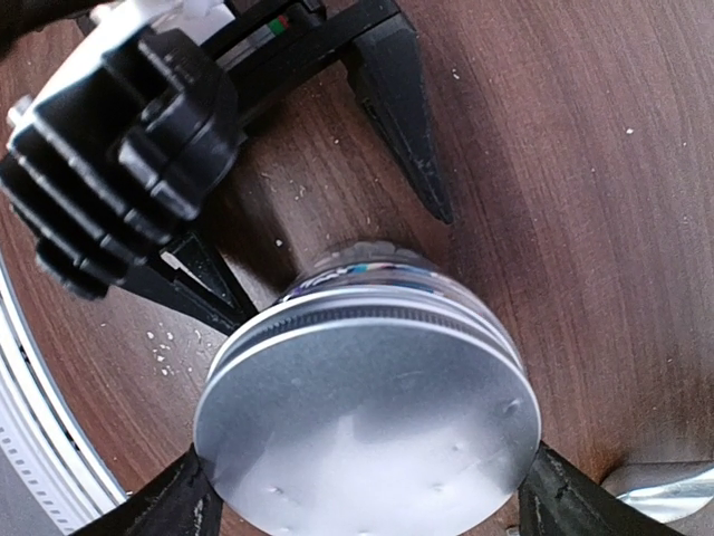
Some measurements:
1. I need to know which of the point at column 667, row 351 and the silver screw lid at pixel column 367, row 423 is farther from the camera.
Between the point at column 667, row 351 and the silver screw lid at pixel column 367, row 423, the one lying at greater depth is the point at column 667, row 351.
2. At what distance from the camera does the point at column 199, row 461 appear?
The point at column 199, row 461 is at a depth of 8.2 cm.
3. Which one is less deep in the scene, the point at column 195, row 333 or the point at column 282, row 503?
Of the point at column 195, row 333 and the point at column 282, row 503, the camera is closer to the point at column 282, row 503.
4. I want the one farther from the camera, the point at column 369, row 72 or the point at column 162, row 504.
Between the point at column 369, row 72 and the point at column 162, row 504, the greater distance from the camera belongs to the point at column 369, row 72.
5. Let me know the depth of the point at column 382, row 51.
In camera coordinates, the point at column 382, row 51 has a depth of 10.1 cm.
